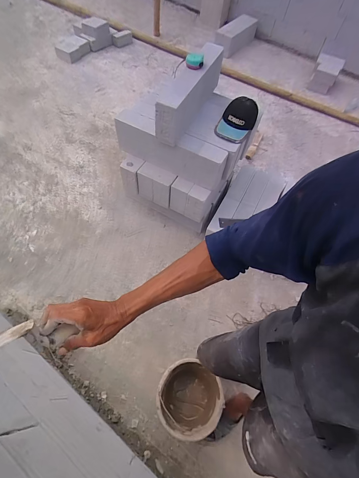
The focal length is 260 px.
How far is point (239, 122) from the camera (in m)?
1.238
